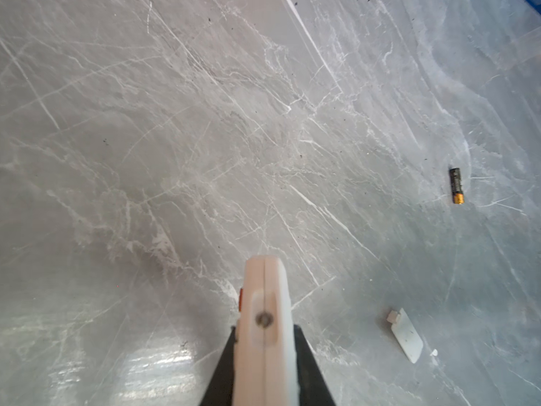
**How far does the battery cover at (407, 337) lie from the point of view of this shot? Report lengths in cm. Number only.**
25.5

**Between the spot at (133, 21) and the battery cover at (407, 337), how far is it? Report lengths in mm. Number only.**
356

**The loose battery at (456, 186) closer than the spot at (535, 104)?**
yes

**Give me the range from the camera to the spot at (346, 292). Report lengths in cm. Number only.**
23.2

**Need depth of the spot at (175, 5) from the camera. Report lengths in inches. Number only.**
7.2

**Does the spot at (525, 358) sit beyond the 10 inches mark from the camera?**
yes

